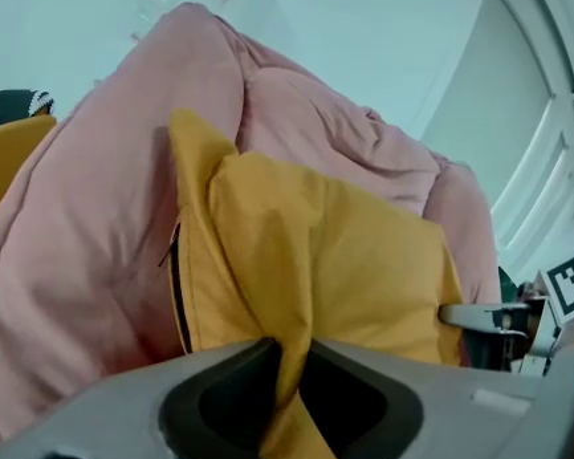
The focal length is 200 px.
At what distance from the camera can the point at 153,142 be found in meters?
0.12

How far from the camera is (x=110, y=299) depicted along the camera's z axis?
3.89 inches

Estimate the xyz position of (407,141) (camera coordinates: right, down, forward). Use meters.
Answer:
(0.203, -0.151, 0.296)

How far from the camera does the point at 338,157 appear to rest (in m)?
0.25

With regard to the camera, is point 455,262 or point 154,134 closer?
point 154,134

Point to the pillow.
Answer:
[300, 304]

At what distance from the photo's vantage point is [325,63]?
2.295 ft

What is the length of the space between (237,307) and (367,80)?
1035 millimetres

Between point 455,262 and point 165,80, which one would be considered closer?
point 165,80

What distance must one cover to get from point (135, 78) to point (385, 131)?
31.1 centimetres

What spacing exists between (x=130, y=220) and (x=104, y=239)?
21 mm

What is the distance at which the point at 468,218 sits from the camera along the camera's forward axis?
30.6 cm

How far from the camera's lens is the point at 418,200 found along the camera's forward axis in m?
0.32

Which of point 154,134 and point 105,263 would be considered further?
point 154,134

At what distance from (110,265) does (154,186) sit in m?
0.06

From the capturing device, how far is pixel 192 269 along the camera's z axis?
106 mm

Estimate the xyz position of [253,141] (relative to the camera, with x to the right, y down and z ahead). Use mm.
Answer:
(-39, -105, 226)

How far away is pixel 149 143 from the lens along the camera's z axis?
121mm
